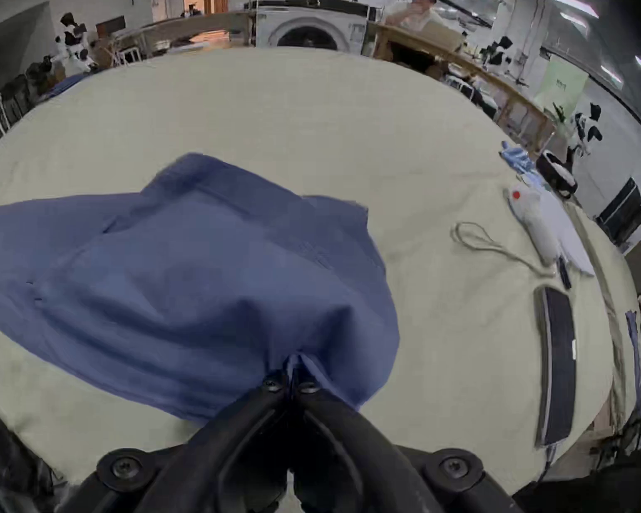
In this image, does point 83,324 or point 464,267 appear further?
point 464,267

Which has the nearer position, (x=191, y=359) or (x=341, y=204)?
(x=191, y=359)

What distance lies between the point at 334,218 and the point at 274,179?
65 millimetres

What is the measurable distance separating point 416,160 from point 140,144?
0.33m

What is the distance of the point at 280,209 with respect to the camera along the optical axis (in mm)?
159

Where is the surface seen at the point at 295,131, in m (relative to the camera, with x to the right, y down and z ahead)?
(-0.024, -0.141, 0.244)

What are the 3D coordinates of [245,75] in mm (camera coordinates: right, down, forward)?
(-138, -372, 373)

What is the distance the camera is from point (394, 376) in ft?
0.40

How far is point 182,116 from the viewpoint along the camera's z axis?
24.5 cm

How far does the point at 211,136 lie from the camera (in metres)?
0.22

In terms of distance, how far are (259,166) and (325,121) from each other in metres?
0.13

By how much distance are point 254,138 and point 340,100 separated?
194 mm

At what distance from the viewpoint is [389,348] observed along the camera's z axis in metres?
0.13

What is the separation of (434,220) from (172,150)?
269 mm

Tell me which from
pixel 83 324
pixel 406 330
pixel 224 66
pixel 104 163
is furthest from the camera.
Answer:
pixel 224 66

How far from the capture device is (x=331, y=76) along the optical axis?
0.42 m

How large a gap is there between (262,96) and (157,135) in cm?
16.7

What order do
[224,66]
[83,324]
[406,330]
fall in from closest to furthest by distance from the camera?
[83,324]
[406,330]
[224,66]

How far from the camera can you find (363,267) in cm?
13.7

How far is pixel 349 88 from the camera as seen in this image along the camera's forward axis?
0.38 meters

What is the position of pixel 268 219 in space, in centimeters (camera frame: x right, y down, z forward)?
(-3.4, -2.5, 15.3)

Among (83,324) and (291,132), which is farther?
(291,132)

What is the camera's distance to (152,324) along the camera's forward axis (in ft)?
0.34
